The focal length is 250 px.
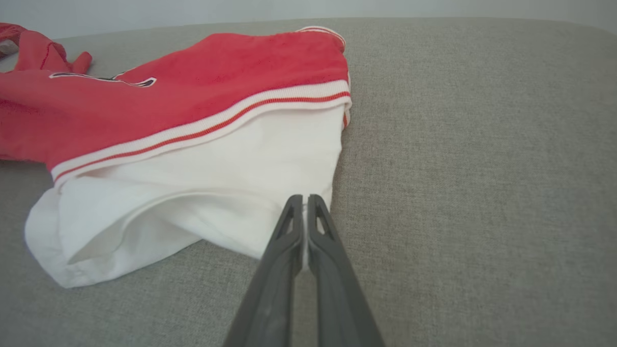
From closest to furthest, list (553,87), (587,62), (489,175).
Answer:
(489,175) → (553,87) → (587,62)

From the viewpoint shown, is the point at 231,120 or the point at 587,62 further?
the point at 587,62

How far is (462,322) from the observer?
0.102 metres

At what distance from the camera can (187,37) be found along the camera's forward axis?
0.952 feet

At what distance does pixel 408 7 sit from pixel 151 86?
0.446m

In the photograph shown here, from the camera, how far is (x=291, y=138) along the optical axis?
0.446ft

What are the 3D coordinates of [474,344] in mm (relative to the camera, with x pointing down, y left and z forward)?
(70, -68, 98)

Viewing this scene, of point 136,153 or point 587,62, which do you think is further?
point 587,62

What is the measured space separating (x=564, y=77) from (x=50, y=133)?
0.365 metres

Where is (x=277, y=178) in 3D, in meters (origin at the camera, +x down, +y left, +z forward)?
(0.002, 0.016, 0.125)

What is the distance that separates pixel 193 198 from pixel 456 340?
0.419ft

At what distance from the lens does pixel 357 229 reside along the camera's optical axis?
0.128 metres

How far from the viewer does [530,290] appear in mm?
105

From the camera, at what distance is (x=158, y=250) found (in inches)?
5.02

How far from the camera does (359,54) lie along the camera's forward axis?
0.228 metres

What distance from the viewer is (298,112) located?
0.456 ft

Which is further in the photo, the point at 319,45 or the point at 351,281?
the point at 319,45

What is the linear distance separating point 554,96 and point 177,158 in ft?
0.851

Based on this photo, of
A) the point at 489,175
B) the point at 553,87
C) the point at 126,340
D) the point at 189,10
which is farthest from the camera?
the point at 189,10

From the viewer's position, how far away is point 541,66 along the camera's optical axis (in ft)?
0.661

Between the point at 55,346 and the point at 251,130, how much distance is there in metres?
0.147

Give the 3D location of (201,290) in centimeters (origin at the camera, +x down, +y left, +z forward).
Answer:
(5.7, 5.2, 12.1)

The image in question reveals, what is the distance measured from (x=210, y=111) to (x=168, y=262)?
0.085m
